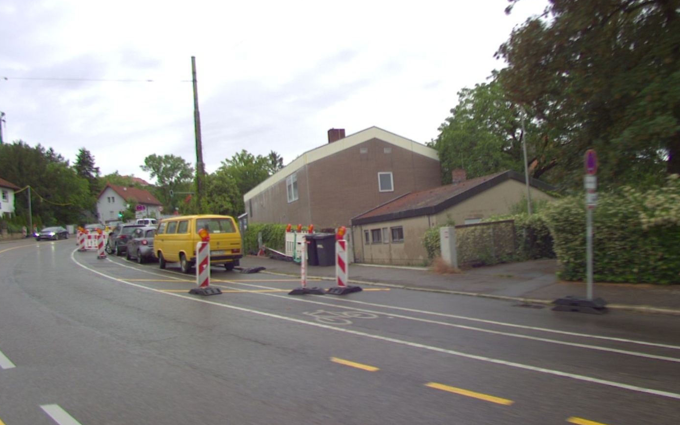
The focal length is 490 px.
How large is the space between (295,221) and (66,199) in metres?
46.5

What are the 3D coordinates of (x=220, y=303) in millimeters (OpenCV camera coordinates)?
(-2673, 1987, 10913)

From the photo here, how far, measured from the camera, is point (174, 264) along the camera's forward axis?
55.6ft

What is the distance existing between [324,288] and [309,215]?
22.4 m

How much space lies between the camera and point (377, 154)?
3727cm

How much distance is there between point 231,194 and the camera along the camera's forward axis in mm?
71558

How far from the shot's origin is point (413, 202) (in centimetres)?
3396

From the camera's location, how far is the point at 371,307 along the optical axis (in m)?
9.77

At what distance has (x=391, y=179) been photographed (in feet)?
123

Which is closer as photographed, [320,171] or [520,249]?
[520,249]

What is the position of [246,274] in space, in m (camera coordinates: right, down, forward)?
(-3.26, 2.10, 17.02)

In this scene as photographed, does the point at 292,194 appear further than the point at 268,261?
Yes

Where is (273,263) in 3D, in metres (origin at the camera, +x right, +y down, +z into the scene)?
(-2.59, 1.92, 18.99)

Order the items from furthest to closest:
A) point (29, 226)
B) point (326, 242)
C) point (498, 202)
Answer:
point (29, 226) > point (498, 202) > point (326, 242)

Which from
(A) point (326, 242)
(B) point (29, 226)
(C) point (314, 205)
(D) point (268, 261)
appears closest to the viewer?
(A) point (326, 242)

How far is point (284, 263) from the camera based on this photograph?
18995mm

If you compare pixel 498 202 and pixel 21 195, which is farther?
pixel 21 195

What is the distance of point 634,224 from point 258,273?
434 inches

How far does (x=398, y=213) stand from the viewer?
31.7 m

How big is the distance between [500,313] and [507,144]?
33176 millimetres

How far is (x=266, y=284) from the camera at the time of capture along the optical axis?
14.6m

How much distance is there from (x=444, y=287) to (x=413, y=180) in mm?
27057

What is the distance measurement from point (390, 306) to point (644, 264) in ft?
16.8
